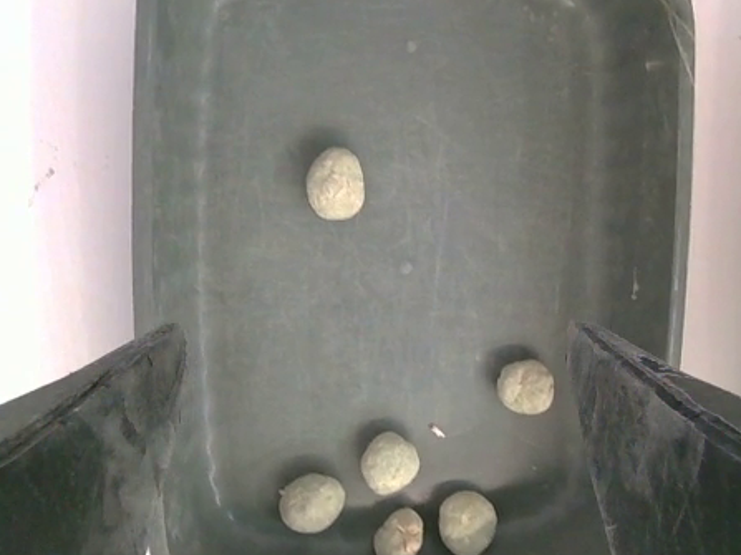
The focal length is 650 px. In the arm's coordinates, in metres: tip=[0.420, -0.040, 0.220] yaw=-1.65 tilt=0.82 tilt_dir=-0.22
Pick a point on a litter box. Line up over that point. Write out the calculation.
Litter box: at (484, 35)
Where the gripper would land: (325, 269)
Error right in the picture ≈ 0.087 m
Error up in the picture ≈ 0.126 m
Picture right, in the arm's axes = (cos(yaw), sin(yaw)) = (cos(-1.65), sin(-1.65)) = (-0.079, -0.997)
Picture up, in the arm's axes = (-sin(yaw), cos(yaw)) = (0.997, -0.079)
Move = error right × picture right + error up × picture up = 0.087 × (-0.079, -0.997) + 0.126 × (0.997, -0.079) = (0.119, -0.097) m
New position = tip + move = (0.420, -0.040) + (0.119, -0.097) = (0.539, -0.137) m
Distance to move = √(0.119² + (-0.097)²) = 0.154 m
Lined up before the move (within 0.02 m)? 0.154 ≥ 0.02, so no
